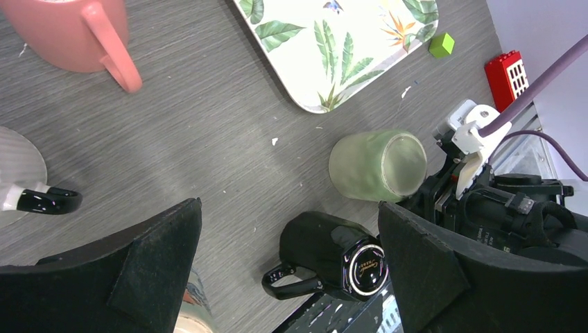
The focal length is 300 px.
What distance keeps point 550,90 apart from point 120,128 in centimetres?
74.5

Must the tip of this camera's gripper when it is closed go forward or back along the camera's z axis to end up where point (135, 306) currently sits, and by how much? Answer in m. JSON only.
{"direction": "back", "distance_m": 0.062}

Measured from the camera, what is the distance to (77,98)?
269 mm

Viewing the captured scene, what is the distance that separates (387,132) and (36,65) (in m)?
0.338

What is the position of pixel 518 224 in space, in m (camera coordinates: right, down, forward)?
(0.188, 0.047, 0.248)

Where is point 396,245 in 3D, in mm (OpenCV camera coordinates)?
(42, 32, 123)

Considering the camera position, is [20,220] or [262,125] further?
[262,125]

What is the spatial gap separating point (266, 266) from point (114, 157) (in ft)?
0.654

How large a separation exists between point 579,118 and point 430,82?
34.6 cm

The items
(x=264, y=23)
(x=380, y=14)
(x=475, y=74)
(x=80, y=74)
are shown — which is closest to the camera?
(x=80, y=74)

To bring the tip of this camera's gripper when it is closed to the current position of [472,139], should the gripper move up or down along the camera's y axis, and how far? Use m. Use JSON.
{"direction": "up", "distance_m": 0.042}

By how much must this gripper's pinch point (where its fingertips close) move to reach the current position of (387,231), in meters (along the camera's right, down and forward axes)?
(0.045, 0.011, -0.015)

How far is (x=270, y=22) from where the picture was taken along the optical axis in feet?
1.146

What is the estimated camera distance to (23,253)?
0.824 ft

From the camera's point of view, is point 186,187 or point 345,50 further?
point 345,50

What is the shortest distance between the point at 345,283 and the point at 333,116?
214 millimetres

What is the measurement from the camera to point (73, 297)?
63 mm

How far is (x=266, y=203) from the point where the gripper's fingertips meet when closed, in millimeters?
206

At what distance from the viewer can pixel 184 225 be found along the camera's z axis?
127 millimetres

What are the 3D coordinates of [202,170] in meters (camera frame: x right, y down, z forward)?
(-0.097, 0.002, 0.319)

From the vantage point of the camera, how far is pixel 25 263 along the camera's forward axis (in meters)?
0.252

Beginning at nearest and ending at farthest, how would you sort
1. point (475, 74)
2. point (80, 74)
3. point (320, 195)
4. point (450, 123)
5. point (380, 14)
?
point (450, 123) → point (80, 74) → point (320, 195) → point (380, 14) → point (475, 74)

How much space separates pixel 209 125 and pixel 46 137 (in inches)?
5.60

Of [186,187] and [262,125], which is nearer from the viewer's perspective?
[186,187]

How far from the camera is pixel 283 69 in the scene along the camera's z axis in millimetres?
358

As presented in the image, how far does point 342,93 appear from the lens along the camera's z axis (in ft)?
1.287

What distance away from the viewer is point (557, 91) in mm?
577
